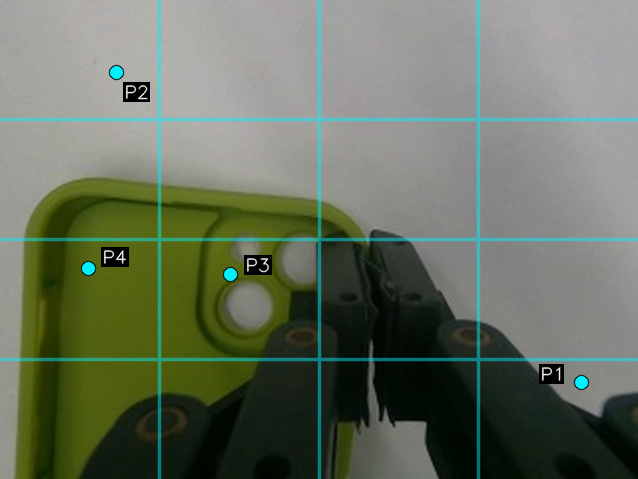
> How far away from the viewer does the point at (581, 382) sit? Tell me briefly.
It's 11.7 centimeters away.
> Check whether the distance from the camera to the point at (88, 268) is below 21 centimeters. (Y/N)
Y
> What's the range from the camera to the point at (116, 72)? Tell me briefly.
Maybe 10.8 centimeters.
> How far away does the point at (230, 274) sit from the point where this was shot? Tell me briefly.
11.0 centimeters.
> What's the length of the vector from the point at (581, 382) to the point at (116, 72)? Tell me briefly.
Approximately 14.7 centimeters.
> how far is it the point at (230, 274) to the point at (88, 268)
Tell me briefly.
About 3.5 centimeters apart.
